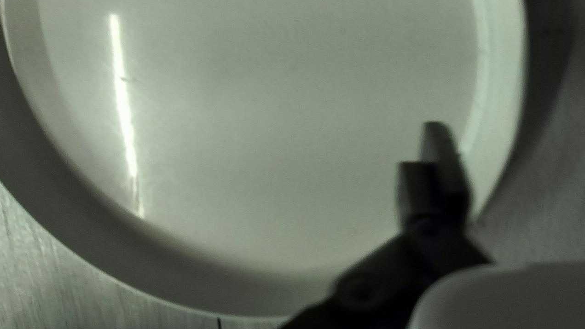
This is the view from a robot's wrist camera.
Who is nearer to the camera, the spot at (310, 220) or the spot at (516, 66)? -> the spot at (516, 66)
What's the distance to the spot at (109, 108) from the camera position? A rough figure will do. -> 10 in
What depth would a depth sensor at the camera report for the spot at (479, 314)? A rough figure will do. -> 3 in
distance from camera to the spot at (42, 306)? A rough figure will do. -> 13 in
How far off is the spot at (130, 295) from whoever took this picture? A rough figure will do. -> 12 in
